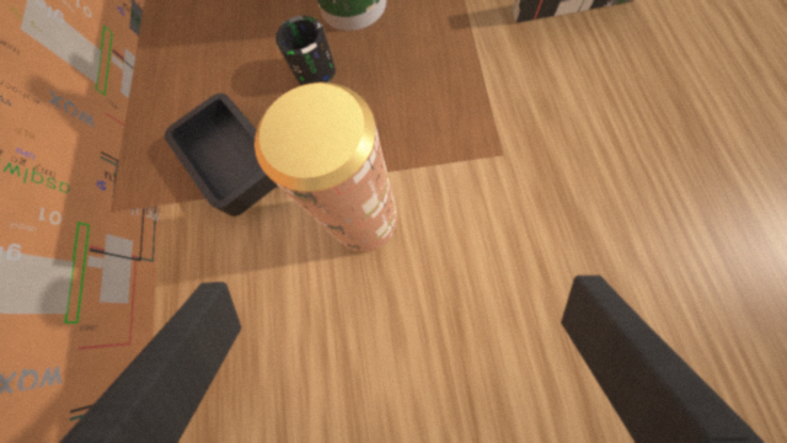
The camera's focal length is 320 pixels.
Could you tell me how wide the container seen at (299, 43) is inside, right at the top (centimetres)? 3.3 cm
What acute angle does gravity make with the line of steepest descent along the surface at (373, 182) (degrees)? 0 deg
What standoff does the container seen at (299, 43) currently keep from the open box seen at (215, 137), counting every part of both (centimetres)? 5.9 cm
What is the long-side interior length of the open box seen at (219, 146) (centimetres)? 8.7 cm
